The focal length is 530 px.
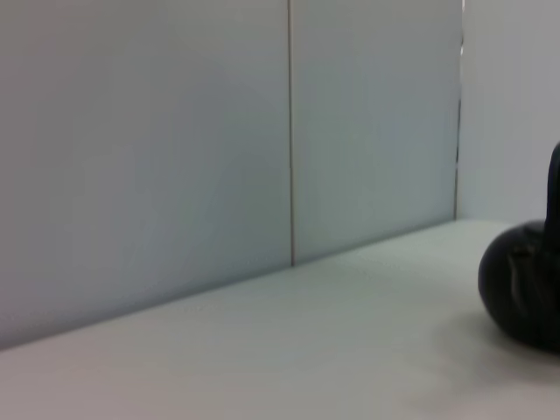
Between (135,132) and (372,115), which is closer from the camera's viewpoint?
(135,132)

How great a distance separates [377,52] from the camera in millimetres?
720

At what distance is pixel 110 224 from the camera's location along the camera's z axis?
0.477 metres

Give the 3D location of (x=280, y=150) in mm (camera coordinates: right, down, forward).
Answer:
(7, -71, 610)

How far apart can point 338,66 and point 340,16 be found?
0.197 feet

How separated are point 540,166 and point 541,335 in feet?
1.753

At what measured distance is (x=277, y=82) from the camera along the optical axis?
0.594 m

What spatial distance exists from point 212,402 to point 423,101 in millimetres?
617

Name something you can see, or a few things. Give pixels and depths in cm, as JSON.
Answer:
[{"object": "wall", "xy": [175, 157], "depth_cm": 51.4}]

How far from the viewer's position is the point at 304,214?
0.651m

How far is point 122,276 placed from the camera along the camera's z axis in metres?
0.491

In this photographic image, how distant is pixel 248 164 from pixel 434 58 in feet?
1.352

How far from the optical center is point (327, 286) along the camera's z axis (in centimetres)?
56.5

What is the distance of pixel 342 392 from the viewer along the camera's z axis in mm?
345

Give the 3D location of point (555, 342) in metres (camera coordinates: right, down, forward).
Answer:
(0.196, 0.091, 0.376)

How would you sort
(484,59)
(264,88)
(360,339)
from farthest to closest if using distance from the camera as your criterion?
(484,59) → (264,88) → (360,339)

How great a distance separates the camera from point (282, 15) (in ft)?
1.930

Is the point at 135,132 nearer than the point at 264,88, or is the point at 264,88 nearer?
the point at 135,132
